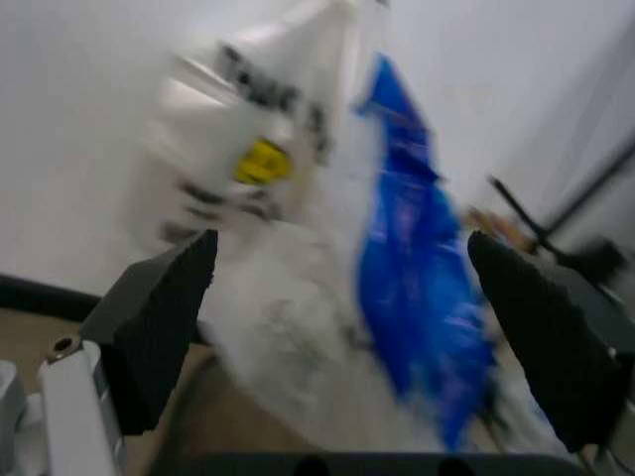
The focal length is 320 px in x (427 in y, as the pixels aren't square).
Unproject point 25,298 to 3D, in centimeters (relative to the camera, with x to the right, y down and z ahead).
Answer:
(-45.1, 6.9, 49.2)

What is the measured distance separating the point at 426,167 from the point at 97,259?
504 millimetres

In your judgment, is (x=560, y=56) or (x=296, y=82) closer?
(x=296, y=82)

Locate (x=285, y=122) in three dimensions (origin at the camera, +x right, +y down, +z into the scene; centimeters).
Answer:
(-4.3, -12.1, 44.4)

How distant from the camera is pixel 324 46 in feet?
1.375

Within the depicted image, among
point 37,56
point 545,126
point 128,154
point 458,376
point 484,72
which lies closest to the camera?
point 458,376

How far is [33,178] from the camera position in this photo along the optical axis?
41.6cm

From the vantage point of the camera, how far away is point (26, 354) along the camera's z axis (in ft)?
1.538

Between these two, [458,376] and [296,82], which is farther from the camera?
[296,82]

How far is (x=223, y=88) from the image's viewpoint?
0.400m

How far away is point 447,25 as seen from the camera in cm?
47.6

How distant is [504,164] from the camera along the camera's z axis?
0.668 meters

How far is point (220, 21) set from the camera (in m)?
0.387

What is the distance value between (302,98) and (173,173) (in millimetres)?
190

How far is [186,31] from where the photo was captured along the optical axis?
1.254ft

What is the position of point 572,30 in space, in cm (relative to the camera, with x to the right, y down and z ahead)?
(43.2, -26.5, 54.0)

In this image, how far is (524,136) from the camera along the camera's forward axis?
64.3cm

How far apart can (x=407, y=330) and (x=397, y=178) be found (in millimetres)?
87

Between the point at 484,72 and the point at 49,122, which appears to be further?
the point at 484,72

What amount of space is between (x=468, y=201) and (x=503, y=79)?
0.670ft

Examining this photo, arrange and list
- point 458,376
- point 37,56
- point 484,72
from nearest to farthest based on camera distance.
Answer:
point 458,376 → point 37,56 → point 484,72

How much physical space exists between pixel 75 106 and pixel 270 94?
23.7 centimetres

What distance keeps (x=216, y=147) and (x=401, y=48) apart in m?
0.288
